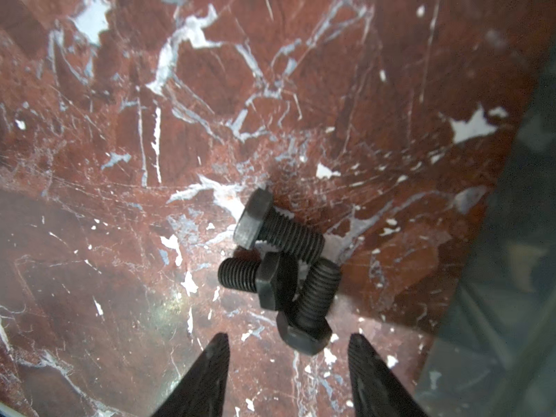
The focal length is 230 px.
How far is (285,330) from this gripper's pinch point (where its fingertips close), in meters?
0.004

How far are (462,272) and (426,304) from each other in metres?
0.019

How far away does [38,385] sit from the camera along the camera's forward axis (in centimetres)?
22.9

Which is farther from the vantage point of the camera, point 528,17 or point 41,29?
point 41,29

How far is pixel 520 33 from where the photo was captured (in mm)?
65

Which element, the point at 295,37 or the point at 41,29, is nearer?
the point at 295,37

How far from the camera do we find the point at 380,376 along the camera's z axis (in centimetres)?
6.8

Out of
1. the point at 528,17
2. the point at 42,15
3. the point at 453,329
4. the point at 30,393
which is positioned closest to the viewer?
the point at 528,17

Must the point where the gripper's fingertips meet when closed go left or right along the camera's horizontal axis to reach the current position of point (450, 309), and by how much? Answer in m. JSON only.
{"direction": "right", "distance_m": 0.065}

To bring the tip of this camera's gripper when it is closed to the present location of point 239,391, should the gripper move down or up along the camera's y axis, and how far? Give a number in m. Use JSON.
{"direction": "down", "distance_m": 0.054}

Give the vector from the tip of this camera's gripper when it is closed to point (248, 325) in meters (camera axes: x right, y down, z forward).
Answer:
(-0.020, 0.009, 0.033)

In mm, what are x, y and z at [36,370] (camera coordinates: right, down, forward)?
(-220, 138, 221)

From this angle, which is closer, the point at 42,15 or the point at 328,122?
the point at 328,122

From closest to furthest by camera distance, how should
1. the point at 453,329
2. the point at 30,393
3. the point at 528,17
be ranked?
1. the point at 528,17
2. the point at 453,329
3. the point at 30,393

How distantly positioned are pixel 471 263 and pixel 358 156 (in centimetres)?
5.4

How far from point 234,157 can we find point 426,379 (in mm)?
127

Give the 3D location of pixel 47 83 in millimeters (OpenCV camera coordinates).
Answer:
(-117, -59, 124)

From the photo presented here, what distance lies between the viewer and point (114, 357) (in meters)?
0.176

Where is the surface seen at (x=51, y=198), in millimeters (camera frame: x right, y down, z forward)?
(-137, -6, 147)

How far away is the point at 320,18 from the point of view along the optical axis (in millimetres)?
79

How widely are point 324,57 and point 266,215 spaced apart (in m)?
0.056

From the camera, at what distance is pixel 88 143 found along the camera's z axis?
12.7cm

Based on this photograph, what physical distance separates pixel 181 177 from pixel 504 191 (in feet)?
0.415

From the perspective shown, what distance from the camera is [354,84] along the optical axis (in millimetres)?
82

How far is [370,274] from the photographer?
99mm

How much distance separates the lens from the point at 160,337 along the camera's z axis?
15.4 cm
